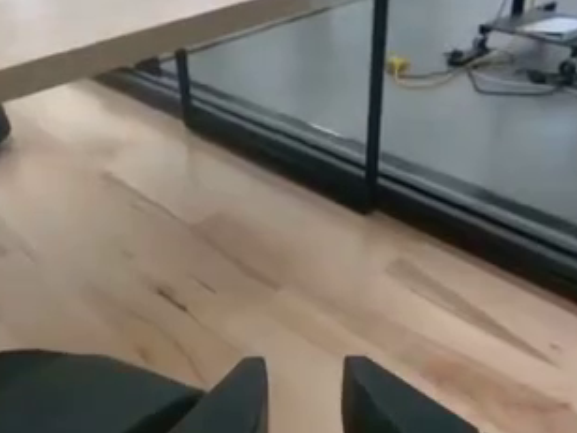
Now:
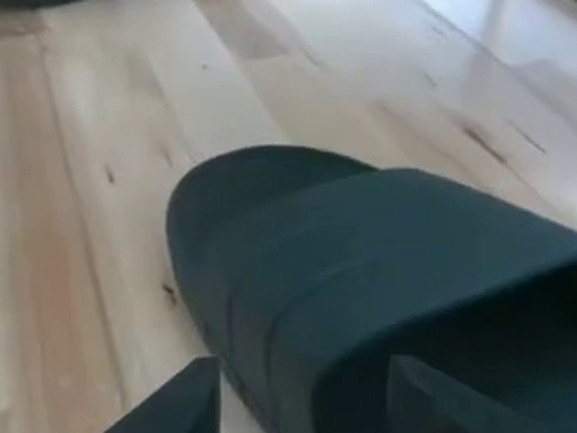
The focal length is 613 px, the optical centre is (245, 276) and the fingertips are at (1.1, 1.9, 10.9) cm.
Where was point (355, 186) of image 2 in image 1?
[43, 376]
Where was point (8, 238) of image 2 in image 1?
out of view
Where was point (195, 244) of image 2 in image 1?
out of view
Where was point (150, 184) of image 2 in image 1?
out of view
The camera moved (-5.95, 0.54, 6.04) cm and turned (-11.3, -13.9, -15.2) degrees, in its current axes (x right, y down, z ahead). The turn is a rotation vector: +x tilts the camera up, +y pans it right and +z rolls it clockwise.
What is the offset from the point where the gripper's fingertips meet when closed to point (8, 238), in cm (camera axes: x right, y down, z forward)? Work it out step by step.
In image 1: out of view, so can't triangulate
Depth by eye ≈ 23.6 cm
Right of the camera = (x - centre x) × depth / focal length = (8 - 245) × 23.6 / 613 = -9.1 cm
Down from the camera = (y - centre y) × depth / focal length = (238 - 276) × 23.6 / 613 = -1.5 cm
From the fingertips = (right, down, depth) - fingertips = (-9.1, -1.5, 23.6) - (1.1, 1.9, 10.9) = (-10.2, -3.4, 12.7) cm
Between the fingers? no
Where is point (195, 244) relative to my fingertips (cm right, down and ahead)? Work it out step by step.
In image 1: out of view, so can't triangulate
Depth by eye ≈ 18.5 cm
Right of the camera = (x - centre x) × depth / focal length = (195 - 245) × 18.5 / 613 = -1.5 cm
Down from the camera = (y - centre y) × depth / focal length = (244 - 276) × 18.5 / 613 = -1.0 cm
From the fingertips = (right, down, depth) - fingertips = (-1.5, -1.0, 18.5) - (1.1, 1.9, 10.9) = (-2.6, -2.9, 7.6) cm
Between the fingers? no
